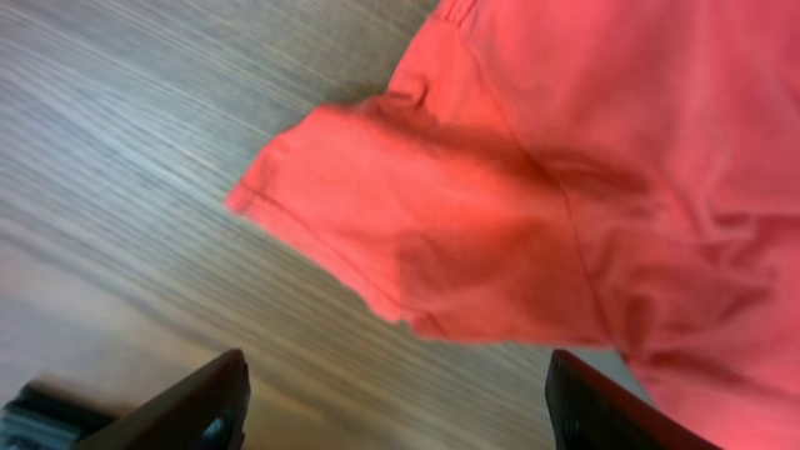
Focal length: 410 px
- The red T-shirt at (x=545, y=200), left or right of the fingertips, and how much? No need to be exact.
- Roughly 3 inches to the right.
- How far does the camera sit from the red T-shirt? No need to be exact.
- I'd say 8 inches.
